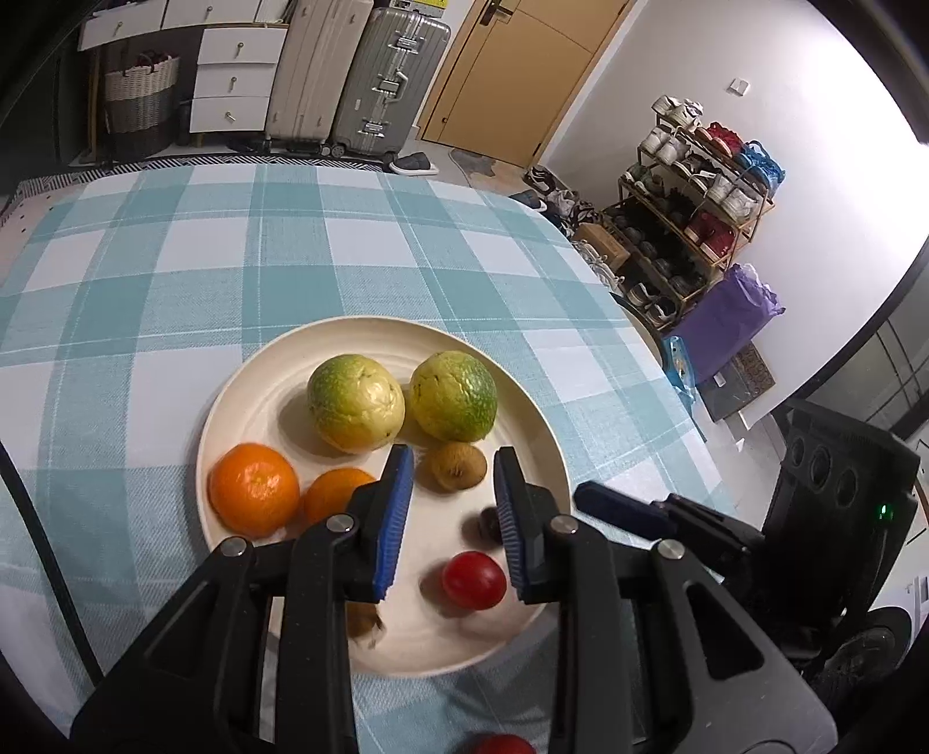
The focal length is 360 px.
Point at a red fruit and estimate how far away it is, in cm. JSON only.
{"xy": [472, 580], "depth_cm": 14.0}
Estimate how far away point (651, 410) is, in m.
0.32
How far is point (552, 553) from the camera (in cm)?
7.2
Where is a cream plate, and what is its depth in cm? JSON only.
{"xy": [244, 401], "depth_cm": 15.8}
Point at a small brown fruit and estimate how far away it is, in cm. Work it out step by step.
Position in the image: (458, 466)
Opposite edges: (449, 442), (458, 491)
Span in pixels = √((458 − 449)² + (491 − 442)²) = 50 px
Actual span ≈ 2.6 cm
Distance = focal length × actual span / span in pixels = 360 × 2.6 / 50 = 18.7 cm
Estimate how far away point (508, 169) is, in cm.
209.4
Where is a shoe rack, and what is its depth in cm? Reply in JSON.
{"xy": [684, 203], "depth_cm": 128.1}
